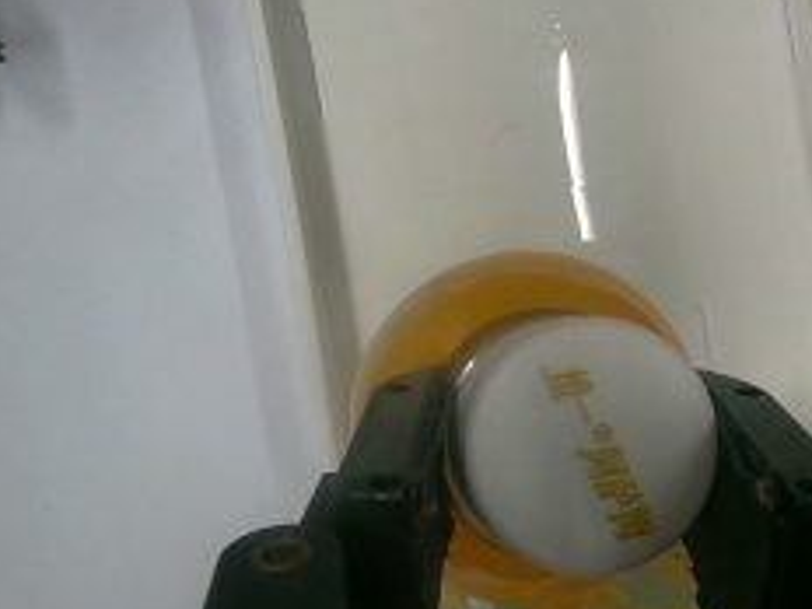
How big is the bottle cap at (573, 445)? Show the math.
True size ≈ 3.2 cm
Opposite edges: (455, 435), (713, 457)
Size in pixels = √((713 − 455)² + (457 − 435)²) = 259 px
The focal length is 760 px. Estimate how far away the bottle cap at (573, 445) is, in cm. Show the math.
Depth = focal length × true size ÷ size in pixels = 760 × 3.2 ÷ 259 = 9.4 cm
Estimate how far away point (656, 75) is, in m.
0.265
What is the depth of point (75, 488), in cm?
23.0
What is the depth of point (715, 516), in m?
0.093
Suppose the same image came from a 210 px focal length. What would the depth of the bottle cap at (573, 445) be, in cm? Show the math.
Depth = focal length × true size ÷ size in pixels = 210 × 3.2 ÷ 259 = 2.6 cm
